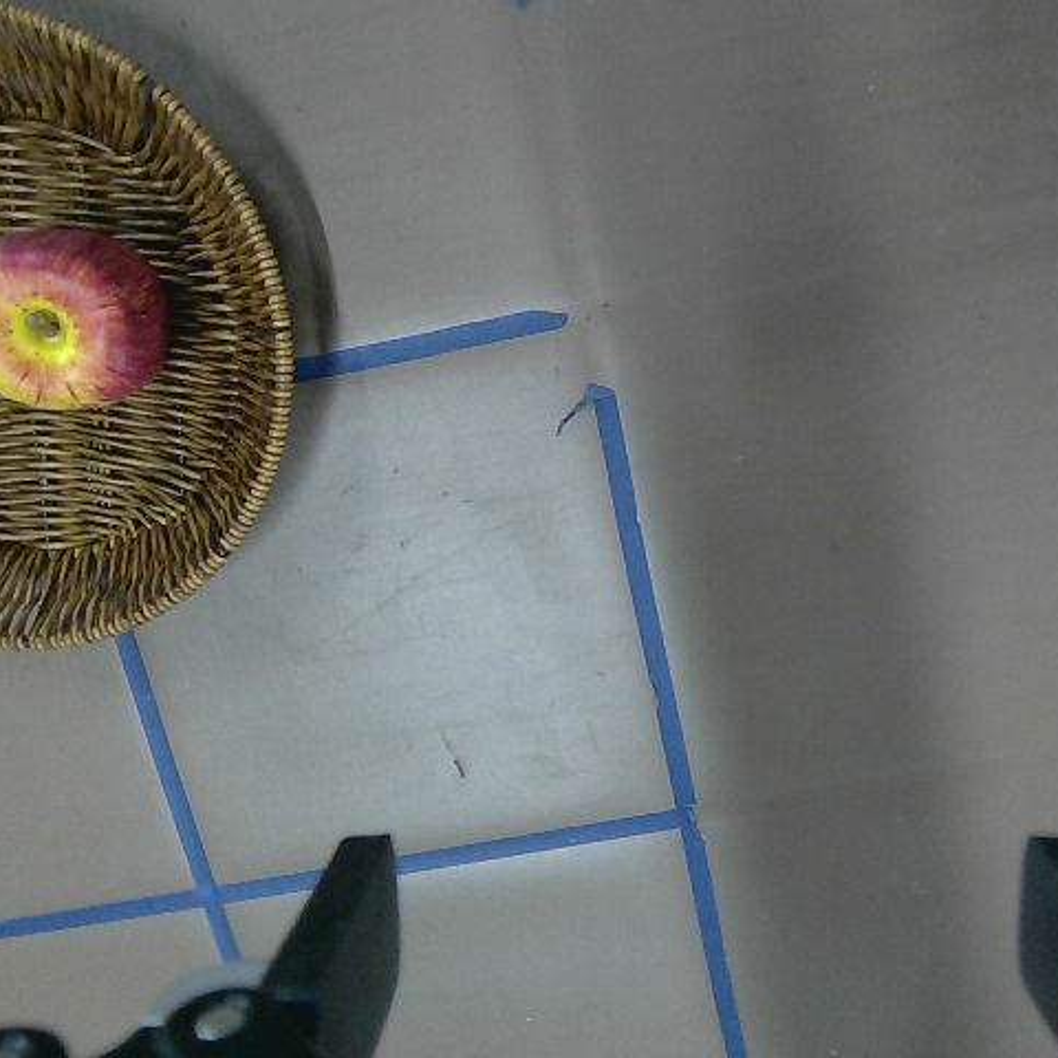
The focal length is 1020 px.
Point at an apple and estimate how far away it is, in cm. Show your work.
Location: (60, 303)
Edges: (62, 228), (62, 408)
Apparent size = 408 - 228 = 180 px
Real size ~ 6.5 cm
Depth = focal length * real size / apparent size = 1020 * 6.5 / 180 = 36.8 cm
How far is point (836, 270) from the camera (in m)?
0.421
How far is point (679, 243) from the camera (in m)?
0.420
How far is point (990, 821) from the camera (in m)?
0.475
